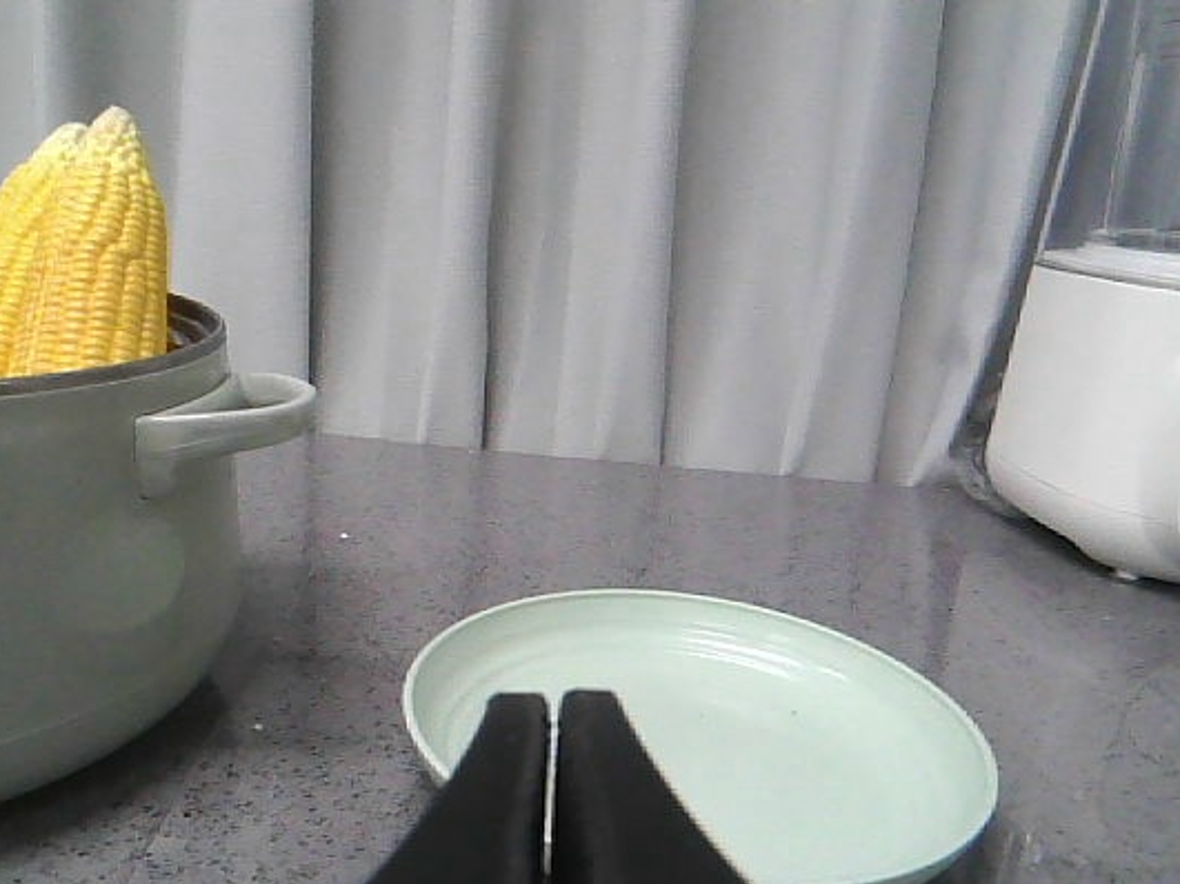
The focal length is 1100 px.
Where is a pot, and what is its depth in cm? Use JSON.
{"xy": [47, 556], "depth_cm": 30.0}
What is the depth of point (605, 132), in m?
0.730
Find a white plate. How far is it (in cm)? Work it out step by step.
Position in the image: (832, 771)
Edge pixels: (445, 631), (973, 836)
Size in pixels = sqrt((973 - 445)**2 + (836 - 631)**2) = 566 px
True size ~ 19.6 cm
Distance = focal length * true size / size in pixels = 1100 * 19.6 / 566 = 38.1 cm
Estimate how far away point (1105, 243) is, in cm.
67.4
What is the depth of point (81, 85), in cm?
71.1
